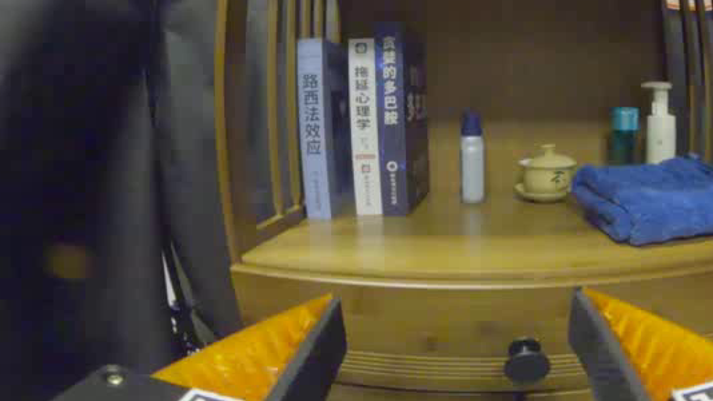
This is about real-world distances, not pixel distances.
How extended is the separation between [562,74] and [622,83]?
106 mm

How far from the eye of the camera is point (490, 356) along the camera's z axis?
0.355 m

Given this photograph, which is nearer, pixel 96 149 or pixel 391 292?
pixel 391 292

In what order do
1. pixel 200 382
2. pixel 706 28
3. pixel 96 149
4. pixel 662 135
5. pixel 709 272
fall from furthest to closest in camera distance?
pixel 96 149 → pixel 662 135 → pixel 706 28 → pixel 709 272 → pixel 200 382

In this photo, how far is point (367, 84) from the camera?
0.545 meters

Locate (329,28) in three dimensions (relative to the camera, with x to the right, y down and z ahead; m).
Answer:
(-0.058, -0.328, 0.692)

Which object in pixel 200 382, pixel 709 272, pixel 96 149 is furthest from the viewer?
pixel 96 149

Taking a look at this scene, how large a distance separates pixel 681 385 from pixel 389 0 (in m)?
0.744

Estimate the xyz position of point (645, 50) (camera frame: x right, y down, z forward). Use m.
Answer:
(0.469, -0.276, 0.563)

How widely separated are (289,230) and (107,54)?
466mm

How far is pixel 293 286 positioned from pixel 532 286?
0.206 meters

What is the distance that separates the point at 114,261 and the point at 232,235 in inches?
16.08

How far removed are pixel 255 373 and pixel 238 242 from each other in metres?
0.325

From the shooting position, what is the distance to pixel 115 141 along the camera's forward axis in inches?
26.25

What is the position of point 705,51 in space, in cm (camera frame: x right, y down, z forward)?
(45.3, -21.4, 40.7)

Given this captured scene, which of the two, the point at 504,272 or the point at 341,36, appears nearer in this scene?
the point at 504,272

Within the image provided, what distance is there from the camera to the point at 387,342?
0.377 meters

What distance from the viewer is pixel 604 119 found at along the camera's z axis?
61.5 cm

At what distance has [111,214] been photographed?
0.668 m

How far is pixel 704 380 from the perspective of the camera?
71mm

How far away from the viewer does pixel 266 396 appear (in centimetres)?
9.5

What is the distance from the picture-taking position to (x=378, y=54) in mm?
534
